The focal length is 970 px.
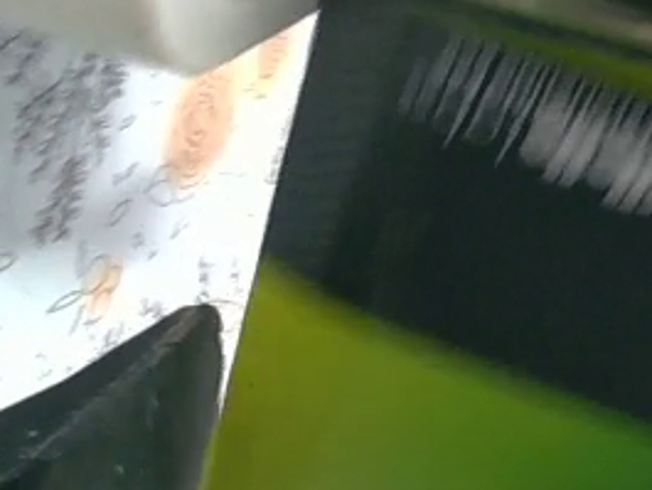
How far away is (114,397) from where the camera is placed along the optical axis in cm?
10.9

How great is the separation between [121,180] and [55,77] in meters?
0.04

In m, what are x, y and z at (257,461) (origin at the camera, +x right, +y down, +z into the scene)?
(-0.008, 0.026, 0.119)

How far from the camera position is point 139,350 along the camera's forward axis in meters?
0.13

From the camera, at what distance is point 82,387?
112 mm

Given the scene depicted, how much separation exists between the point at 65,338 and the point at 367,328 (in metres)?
0.12

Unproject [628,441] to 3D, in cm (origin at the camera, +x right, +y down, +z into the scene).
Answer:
(3.4, 2.2, 10.5)

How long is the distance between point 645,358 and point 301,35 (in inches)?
8.26

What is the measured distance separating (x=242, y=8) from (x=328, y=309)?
4.3cm

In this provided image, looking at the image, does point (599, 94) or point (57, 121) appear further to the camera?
point (57, 121)

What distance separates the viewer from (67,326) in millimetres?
212

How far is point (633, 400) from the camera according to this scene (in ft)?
0.34

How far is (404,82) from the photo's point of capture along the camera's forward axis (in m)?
0.09

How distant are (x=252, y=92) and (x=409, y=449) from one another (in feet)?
0.57

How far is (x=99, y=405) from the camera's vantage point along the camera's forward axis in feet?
0.35

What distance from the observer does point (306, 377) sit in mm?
113

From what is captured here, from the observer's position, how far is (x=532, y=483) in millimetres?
110

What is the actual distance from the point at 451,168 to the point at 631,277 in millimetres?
22

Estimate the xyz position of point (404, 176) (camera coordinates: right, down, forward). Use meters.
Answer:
(0.008, -0.007, 0.099)
